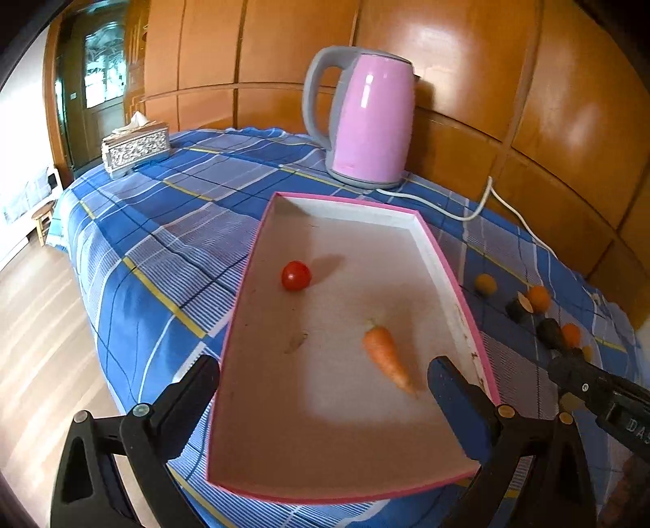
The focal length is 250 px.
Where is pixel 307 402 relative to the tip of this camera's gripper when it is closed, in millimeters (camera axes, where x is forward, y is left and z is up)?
(19, 10, -43)

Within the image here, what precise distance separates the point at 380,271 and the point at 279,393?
0.501 ft

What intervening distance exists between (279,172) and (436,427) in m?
0.43

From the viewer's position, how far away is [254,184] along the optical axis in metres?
0.36

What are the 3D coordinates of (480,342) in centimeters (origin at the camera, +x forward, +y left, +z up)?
(16.5, -12.5, -4.7)

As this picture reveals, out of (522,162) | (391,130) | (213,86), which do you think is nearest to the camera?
(391,130)

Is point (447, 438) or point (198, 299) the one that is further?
point (198, 299)

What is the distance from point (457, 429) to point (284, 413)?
106 mm

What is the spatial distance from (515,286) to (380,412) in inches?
11.06

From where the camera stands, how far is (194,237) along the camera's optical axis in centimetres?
25.5

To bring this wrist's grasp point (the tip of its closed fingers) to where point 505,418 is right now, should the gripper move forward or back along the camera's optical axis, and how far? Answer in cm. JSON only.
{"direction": "back", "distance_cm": 7.5}

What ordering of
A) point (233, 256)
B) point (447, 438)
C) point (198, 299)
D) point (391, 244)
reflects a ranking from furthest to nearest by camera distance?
point (391, 244)
point (233, 256)
point (198, 299)
point (447, 438)

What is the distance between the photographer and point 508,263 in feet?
1.03

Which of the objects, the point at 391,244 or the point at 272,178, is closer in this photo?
the point at 391,244

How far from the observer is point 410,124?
0.33 m

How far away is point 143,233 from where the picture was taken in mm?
250

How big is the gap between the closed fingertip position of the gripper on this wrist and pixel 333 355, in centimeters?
4.9

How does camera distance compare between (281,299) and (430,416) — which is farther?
(281,299)

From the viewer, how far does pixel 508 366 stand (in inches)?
7.31

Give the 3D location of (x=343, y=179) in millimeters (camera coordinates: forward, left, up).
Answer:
(389, -34, 171)

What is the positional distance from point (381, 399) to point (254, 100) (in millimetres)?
786

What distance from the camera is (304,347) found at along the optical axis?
0.582ft

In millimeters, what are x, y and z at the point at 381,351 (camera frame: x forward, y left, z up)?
(171, -42, -49)

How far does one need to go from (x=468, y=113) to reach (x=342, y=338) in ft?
1.67

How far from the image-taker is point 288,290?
0.699ft

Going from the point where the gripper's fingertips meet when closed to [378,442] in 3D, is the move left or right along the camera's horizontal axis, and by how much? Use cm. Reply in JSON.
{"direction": "right", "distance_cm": 3.6}

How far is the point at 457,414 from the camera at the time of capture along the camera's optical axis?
73mm
